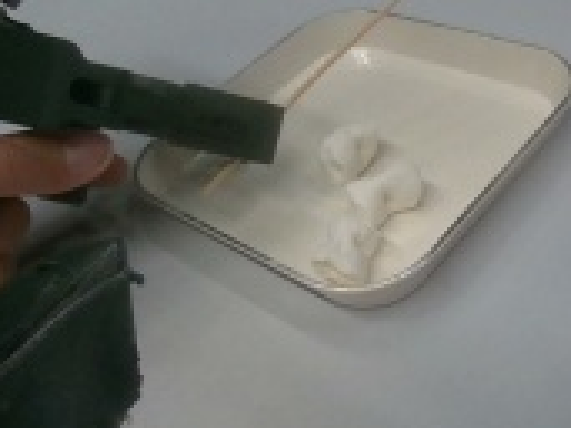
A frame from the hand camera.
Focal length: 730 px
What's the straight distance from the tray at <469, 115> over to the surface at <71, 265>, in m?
Straight line: 0.253m.
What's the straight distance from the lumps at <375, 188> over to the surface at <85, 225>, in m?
Straight line: 0.133m.
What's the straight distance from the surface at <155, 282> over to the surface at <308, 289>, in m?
Straight line: 0.069m.
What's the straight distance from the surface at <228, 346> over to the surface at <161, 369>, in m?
Straight line: 0.025m.
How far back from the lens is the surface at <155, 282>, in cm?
Somewhere near 29.3cm.
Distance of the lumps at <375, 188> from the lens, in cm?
28.5cm from the camera.
